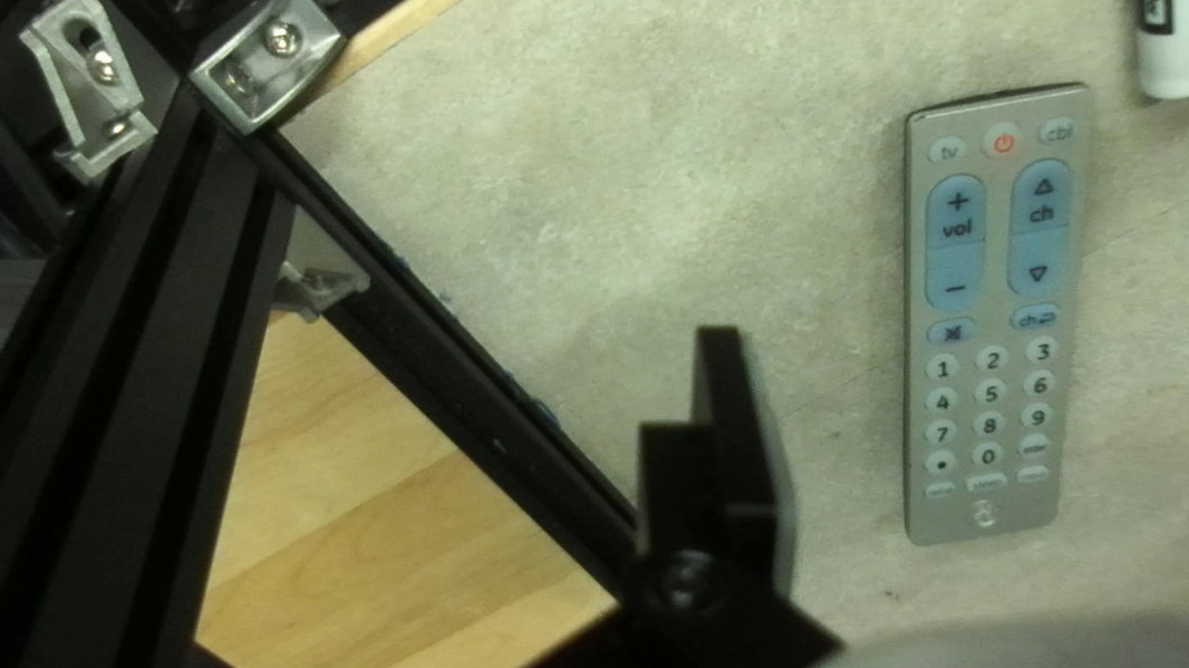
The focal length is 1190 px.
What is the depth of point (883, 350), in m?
0.370
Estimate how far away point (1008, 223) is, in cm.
31.9
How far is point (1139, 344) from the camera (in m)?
0.379
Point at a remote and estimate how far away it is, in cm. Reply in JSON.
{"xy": [996, 147], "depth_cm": 30.8}
